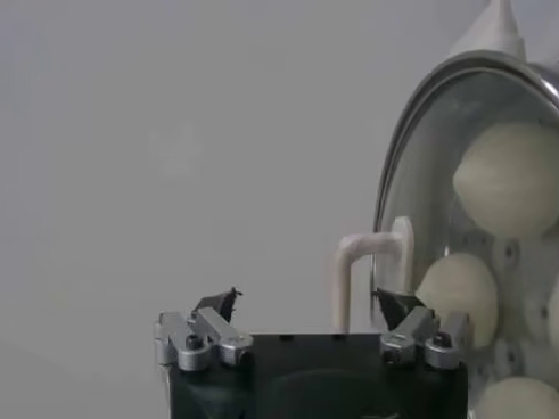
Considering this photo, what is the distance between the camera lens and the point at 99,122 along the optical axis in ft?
1.61

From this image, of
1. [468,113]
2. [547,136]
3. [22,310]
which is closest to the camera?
[547,136]

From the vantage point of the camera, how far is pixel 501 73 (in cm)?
16.0

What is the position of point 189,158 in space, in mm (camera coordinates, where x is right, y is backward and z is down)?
(-118, -497, -67)

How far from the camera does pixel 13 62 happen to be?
1.602 feet

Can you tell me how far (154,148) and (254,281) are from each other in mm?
219

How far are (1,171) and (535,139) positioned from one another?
22.45 inches

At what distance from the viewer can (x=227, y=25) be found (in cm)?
50.9

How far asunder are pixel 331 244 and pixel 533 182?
305mm

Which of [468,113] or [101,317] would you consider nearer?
[468,113]

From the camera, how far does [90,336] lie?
0.47m

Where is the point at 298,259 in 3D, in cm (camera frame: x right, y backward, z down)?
(2.6, -49.9, 6.6)

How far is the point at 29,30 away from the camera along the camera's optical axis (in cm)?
49.1

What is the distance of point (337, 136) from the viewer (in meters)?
0.51

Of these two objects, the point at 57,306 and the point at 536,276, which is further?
the point at 57,306

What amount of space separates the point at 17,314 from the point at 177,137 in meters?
0.30

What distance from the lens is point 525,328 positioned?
0.24m

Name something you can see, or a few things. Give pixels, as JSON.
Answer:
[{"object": "clear glass cover", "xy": [422, 148]}]
